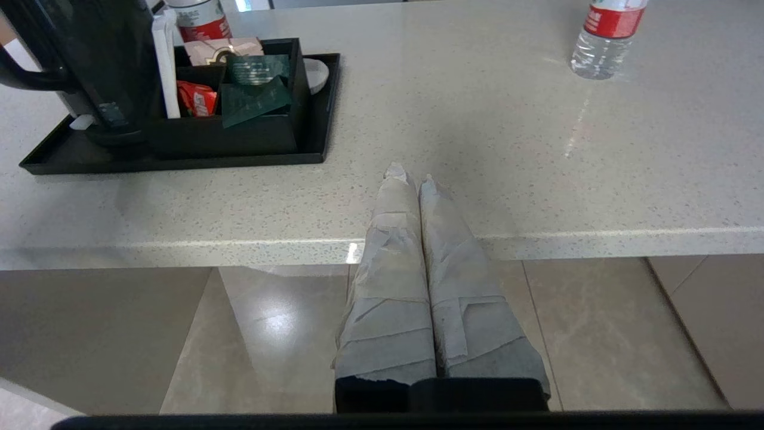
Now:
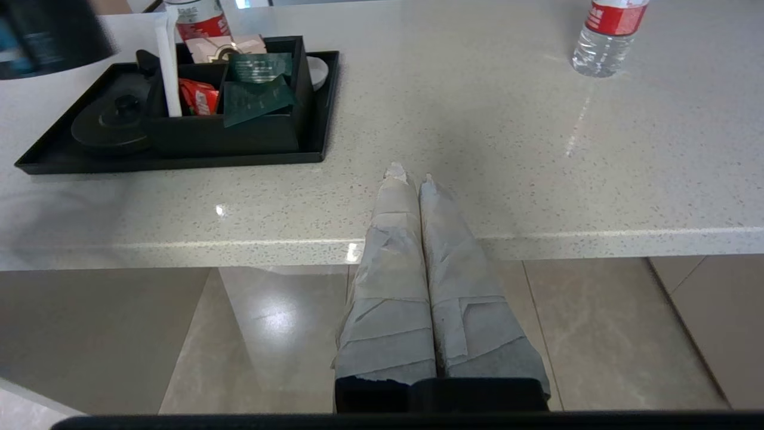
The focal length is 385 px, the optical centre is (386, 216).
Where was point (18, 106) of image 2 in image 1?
[21, 107]
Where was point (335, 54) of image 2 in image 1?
[336, 56]
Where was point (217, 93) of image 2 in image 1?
[215, 95]
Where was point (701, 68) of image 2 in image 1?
[698, 71]
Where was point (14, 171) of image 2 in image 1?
[18, 171]
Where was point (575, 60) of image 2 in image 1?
[574, 62]
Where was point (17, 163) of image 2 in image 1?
[21, 164]
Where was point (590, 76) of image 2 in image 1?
[589, 78]
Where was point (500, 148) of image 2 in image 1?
[499, 149]
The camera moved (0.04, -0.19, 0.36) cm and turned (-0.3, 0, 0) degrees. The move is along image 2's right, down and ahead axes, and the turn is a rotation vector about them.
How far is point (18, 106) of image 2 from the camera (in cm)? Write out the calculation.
In image 1: (21, 107)
Lens distortion: small
Corrected for the turn = (21, 107) rotated by (0.3, 0, 0) degrees = (20, 105)
Shift in x = 20 − 18 = 2 px, too small to triangulate
Depth by eye ≈ 48.2 cm
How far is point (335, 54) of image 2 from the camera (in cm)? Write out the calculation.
In image 1: (336, 56)
Lens distortion: small
Corrected for the turn = (336, 56) rotated by (0.3, 0, 0) degrees = (336, 54)
Shift in x = 336 − 335 = 1 px, too small to triangulate
Depth by eye ≈ 52.0 cm
